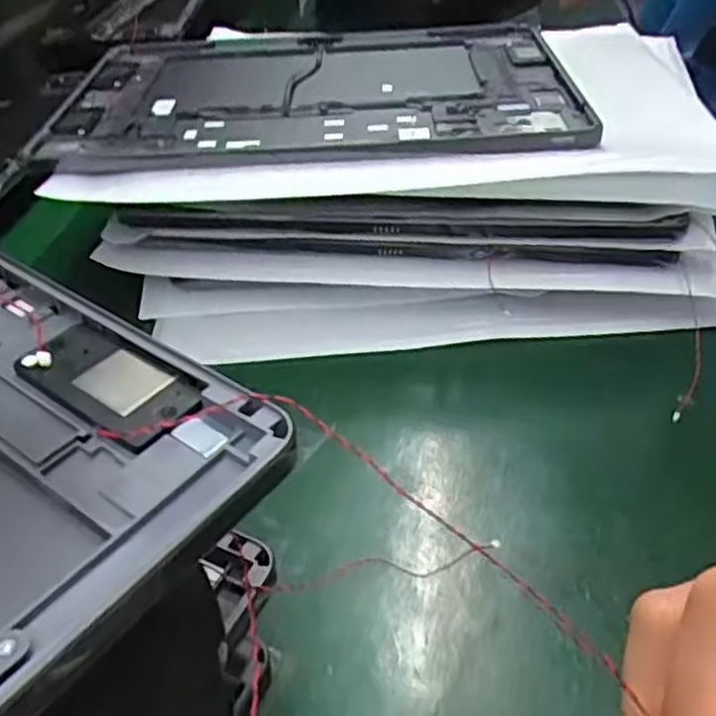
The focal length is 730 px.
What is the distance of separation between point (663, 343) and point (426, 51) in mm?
233

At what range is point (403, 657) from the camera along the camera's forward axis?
0.214 meters

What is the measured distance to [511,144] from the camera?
0.311 m

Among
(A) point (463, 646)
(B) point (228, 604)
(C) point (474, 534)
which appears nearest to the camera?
(B) point (228, 604)

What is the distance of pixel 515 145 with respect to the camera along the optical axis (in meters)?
0.310

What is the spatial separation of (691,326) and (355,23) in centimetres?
52.5

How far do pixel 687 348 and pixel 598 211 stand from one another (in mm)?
75

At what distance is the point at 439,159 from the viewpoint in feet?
1.028

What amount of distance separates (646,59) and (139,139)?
31.9 cm

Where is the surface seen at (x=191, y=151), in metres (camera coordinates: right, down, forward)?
(-0.074, -0.092, 0.323)

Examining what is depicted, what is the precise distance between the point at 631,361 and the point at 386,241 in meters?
0.123

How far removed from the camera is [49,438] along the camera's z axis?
0.450ft

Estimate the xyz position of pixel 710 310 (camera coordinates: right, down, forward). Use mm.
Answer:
(156, -21, 321)

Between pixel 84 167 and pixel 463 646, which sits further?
pixel 84 167

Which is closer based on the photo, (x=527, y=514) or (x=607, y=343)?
(x=527, y=514)

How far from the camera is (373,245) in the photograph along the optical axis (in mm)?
329

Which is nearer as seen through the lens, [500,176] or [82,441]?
[82,441]

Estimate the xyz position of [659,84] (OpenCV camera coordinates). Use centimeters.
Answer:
(20.6, -18.7, 49.6)

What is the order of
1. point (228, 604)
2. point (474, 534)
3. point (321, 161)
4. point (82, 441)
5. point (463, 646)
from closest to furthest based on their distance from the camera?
point (82, 441) < point (228, 604) < point (463, 646) < point (474, 534) < point (321, 161)

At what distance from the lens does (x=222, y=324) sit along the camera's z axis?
1.178 feet

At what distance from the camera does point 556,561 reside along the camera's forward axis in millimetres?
237

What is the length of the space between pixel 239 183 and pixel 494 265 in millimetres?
117

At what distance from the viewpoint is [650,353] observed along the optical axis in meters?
0.327
